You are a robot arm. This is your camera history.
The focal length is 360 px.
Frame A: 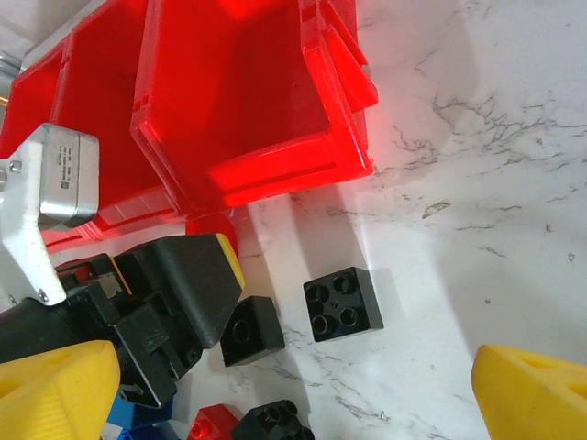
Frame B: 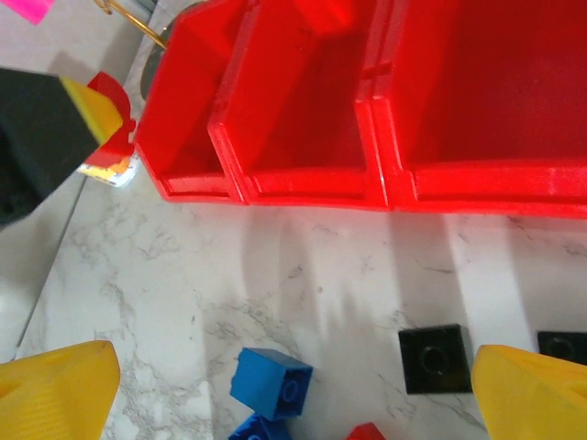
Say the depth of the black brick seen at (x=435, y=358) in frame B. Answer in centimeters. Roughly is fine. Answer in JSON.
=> {"estimate_cm": 18}
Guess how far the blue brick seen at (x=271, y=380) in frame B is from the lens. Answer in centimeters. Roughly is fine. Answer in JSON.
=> {"estimate_cm": 22}
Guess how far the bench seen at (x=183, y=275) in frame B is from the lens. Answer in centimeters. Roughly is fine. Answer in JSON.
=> {"estimate_cm": 35}
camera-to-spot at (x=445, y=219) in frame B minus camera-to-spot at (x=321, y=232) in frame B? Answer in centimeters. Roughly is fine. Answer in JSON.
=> {"estimate_cm": -5}
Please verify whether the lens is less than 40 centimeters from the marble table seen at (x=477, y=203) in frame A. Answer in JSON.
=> {"estimate": true}
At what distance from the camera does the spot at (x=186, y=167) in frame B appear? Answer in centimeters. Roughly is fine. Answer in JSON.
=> {"estimate_cm": 36}
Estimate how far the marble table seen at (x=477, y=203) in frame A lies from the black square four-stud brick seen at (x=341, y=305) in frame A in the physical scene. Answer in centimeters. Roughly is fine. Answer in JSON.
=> {"estimate_cm": 8}
